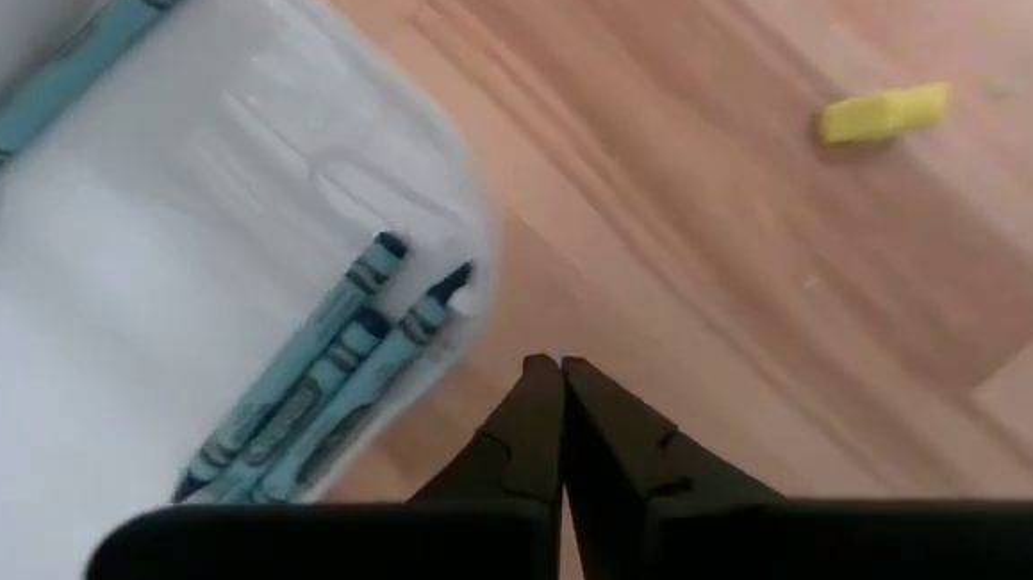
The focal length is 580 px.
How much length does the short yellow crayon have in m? 0.031
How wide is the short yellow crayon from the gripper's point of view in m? 0.012
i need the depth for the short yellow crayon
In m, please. 0.139
